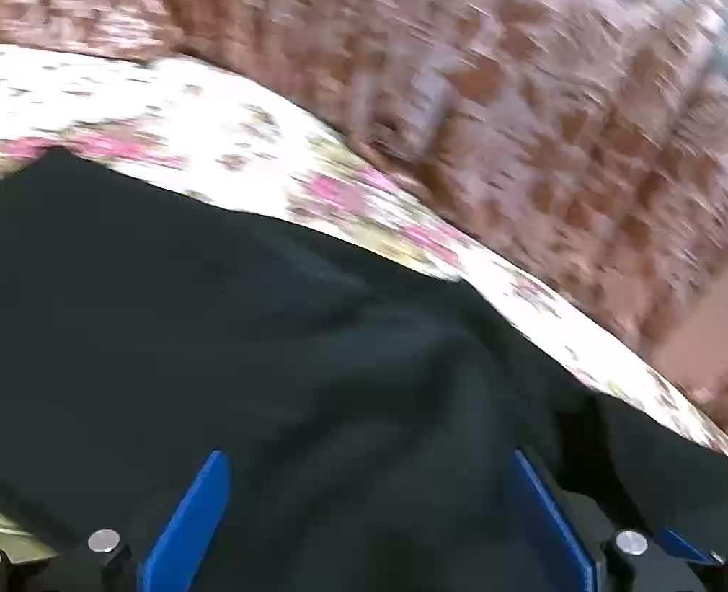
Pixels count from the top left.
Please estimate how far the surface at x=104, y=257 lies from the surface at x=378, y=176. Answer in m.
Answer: 0.372
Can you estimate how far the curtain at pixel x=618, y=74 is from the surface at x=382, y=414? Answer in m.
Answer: 0.435
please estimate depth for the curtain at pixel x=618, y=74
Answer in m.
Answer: 0.377
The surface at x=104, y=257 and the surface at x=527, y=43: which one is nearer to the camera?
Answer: surface at x=104, y=257
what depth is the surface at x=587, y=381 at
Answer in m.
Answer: 0.369
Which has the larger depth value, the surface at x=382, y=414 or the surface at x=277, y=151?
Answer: surface at x=277, y=151
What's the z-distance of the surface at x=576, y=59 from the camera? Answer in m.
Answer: 0.378
